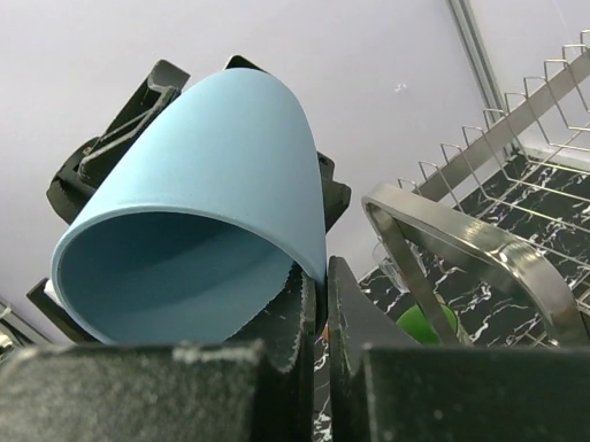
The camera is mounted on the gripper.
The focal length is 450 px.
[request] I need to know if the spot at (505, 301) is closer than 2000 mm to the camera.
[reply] yep
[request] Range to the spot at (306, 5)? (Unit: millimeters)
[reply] 796 mm
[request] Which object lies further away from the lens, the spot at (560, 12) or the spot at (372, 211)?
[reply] the spot at (560, 12)
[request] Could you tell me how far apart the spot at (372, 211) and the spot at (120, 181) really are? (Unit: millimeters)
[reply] 292 mm
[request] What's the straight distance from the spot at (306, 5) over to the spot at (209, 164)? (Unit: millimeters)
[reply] 770 mm
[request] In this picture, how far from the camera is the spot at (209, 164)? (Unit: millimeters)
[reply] 125 mm
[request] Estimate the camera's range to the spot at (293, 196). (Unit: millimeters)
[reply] 134 mm
